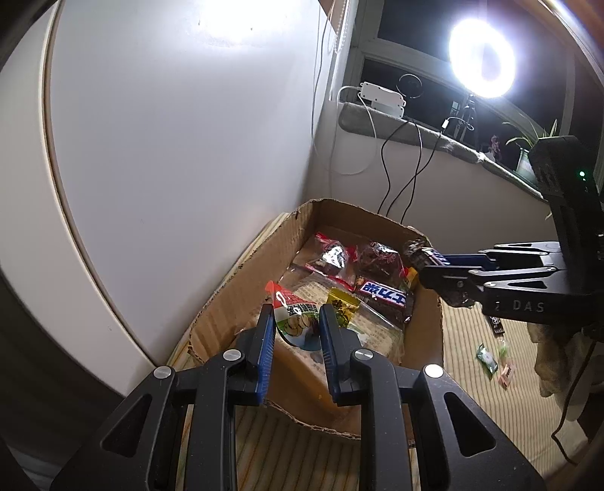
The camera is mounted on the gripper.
<question>Please determine how far apart the small red-topped snack packet at column 293, row 314 and the spot at pixel column 145, row 162 are.
1: 1.1 inches
2: 4.5 inches
3: 2.2 inches</question>
<answer>2: 4.5 inches</answer>
<question>Quick check: how far is the spot at pixel column 274, row 201 from the spot at pixel column 98, row 255?
1: 7.2 inches
2: 3.9 inches
3: 2.1 inches
4: 13.3 inches</question>
<answer>4: 13.3 inches</answer>
<question>From where the camera stands, is the spot at pixel column 385, row 304 or the small red-topped snack packet at column 293, row 314 closer?
1: the small red-topped snack packet at column 293, row 314
2: the spot at pixel column 385, row 304</question>
<answer>1: the small red-topped snack packet at column 293, row 314</answer>
<question>camera to the spot at pixel column 256, row 123 distance pls
1: 8.9 inches
2: 5.1 inches</question>
<answer>1: 8.9 inches</answer>
<question>Check if the spot at pixel column 435, row 154 is closer to camera than the spot at pixel column 145, row 162.
1: Yes
2: No</question>
<answer>2: No</answer>
<question>Going by depth from the camera, is the spot at pixel column 274, row 201 the nearer one relative to the spot at pixel column 98, row 255?
1: Yes
2: No</question>
<answer>2: No</answer>
<question>What distance is the spot at pixel column 476, row 367 from the camera at?
1: 5.0 inches
2: 7.5 inches</question>
<answer>2: 7.5 inches</answer>
